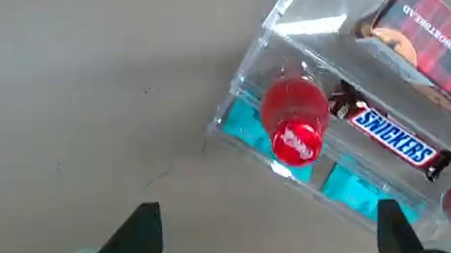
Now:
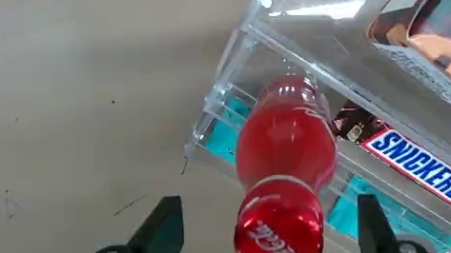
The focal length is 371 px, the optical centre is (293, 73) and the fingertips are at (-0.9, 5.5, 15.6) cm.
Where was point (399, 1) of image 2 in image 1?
[369, 10]
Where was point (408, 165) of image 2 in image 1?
[383, 135]
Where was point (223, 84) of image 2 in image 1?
[243, 72]
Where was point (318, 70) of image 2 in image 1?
[317, 58]
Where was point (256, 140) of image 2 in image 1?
[277, 98]
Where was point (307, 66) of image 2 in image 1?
[310, 54]
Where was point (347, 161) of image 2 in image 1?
[337, 141]
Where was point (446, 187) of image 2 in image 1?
[412, 153]
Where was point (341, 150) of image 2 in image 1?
[332, 132]
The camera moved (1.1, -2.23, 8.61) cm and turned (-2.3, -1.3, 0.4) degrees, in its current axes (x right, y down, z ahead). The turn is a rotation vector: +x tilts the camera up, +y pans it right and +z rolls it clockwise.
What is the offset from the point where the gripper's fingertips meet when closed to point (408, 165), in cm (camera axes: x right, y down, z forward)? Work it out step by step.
In image 1: (383, 135)
Lens distortion: small
Without the rotation = (383, 135) rotated by (2.3, 1.3, -0.4) degrees = (392, 119)
Disparity in y = 119 − 165 = -46 px
Pixels from centre = 119 − 73 = 46 px
Depth = (focal length × move down − pixels from centre × move ahead) ÷ disparity = (371 × (-2.23) − 46 × 8.61) ÷ (-46) = (-827.33 − 396.06) ÷ (-46) = -1223.39 ÷ (-46) = 26.6 cm
Right of the camera = (x − centre x) × depth ÷ focal length = (408 − 293) × 26.6 ÷ 371 = 8.2 cm
Down from the camera = (y − centre y) × depth ÷ focal length = (165 − 73) × 26.6 ÷ 371 = 6.6 cm
Offset = (right, down, depth) − fingertips = (8.2, 6.6, 26.6) − (-0.9, 5.5, 15.6) = (9.1, 1.1, 11.0) cm
If I closed now, would that point be between the fingertips? no
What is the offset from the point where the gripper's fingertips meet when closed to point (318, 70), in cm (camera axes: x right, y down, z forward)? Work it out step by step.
In image 1: (317, 58)
Lens distortion: small
Without the rotation = (317, 58) rotated by (2.3, 1.3, -0.4) degrees = (325, 43)
Disparity in y = 43 − 70 = -27 px
Pixels from centre = 43 − 73 = -30 px
Depth = (focal length × move down − pixels from centre × move ahead) ÷ disparity = (371 × (-2.23) − (-30) × 8.61) ÷ (-27) = (-827.33 − (-258.3)) ÷ (-27) = -569.03 ÷ (-27) = 21.1 cm
Right of the camera = (x − centre x) × depth ÷ focal length = (318 − 293) × 21.1 ÷ 371 = 1.4 cm
Down from the camera = (y − centre y) × depth ÷ focal length = (70 − 73) × 21.1 ÷ 371 = -0.2 cm
Offset = (right, down, depth) − fingertips = (1.4, -0.2, 21.1) − (-0.9, 5.5, 15.6) = (2.3, -5.7, 5.5) cm
If I closed now, would that point be between the fingertips? no
